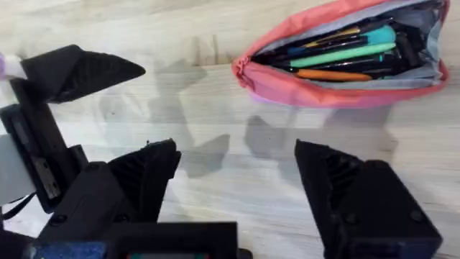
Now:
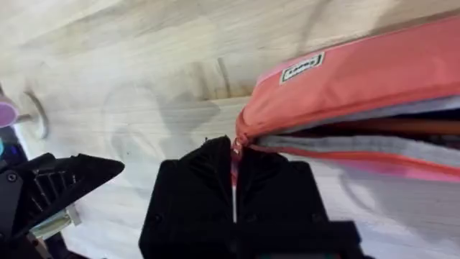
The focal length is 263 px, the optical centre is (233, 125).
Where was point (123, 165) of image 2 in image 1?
[145, 69]
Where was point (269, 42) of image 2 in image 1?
[252, 26]
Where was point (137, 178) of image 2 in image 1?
[117, 136]
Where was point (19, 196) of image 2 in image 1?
[72, 64]
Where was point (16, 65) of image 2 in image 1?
[16, 30]
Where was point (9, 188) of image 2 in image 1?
[67, 57]
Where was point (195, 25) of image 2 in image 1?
[199, 9]
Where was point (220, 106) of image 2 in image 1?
[207, 71]
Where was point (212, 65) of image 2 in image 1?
[207, 39]
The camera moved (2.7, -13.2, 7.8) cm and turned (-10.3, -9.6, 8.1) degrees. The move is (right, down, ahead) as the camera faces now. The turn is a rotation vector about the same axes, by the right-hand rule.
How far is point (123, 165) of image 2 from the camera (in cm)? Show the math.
Match in image 1: (145, 69)
Lens distortion: small
Corrected for the turn = (145, 69) rotated by (10.3, 9.6, -8.1) degrees = (178, 31)
Parallax in y = 31 − 165 = -134 px
Pixels from centre = 31 − 125 = -94 px
Depth = (focal length × move down − pixels from centre × move ahead) / parallax = (263 × (-13.2) − (-94) × 7.8) / (-134) = (-3471.6 − (-733.2)) / (-134) = -2738.4 / (-134) = 20.4 cm
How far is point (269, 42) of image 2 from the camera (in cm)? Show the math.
Match in image 1: (252, 26)
Lens distortion: small
Corrected for the turn = (252, 26) rotated by (10.3, 9.6, -8.1) degrees = (282, -41)
Parallax in y = -41 − 42 = -83 px
Pixels from centre = -41 − 125 = -166 px
Depth = (focal length × move down − pixels from centre × move ahead) / parallax = (263 × (-13.2) − (-166) × 7.8) / (-83) = (-3471.6 − (-1294.8)) / (-83) = -2176.8 / (-83) = 26.2 cm
